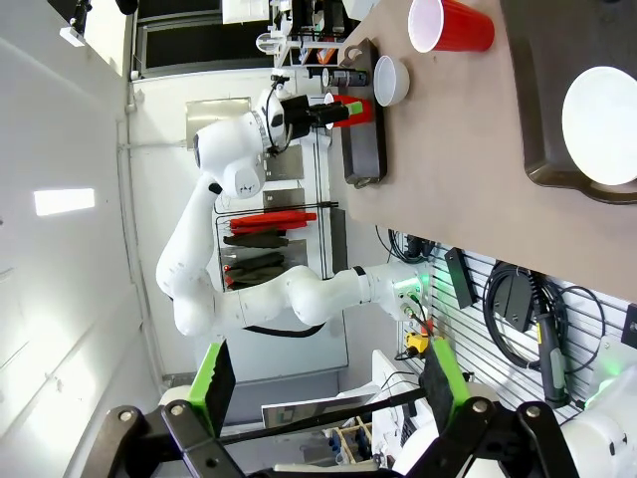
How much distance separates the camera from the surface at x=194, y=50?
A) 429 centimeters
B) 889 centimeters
A

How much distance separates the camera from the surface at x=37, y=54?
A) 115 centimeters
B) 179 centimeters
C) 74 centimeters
B

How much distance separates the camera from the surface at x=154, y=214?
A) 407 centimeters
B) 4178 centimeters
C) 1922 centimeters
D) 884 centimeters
A

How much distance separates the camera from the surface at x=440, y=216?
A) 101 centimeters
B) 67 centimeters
B

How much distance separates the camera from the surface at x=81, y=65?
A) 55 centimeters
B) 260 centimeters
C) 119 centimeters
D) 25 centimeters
B

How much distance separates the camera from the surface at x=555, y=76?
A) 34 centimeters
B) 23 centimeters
A

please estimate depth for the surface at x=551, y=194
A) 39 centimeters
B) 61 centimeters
A

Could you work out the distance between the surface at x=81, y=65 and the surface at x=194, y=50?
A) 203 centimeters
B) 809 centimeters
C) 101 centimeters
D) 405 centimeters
A

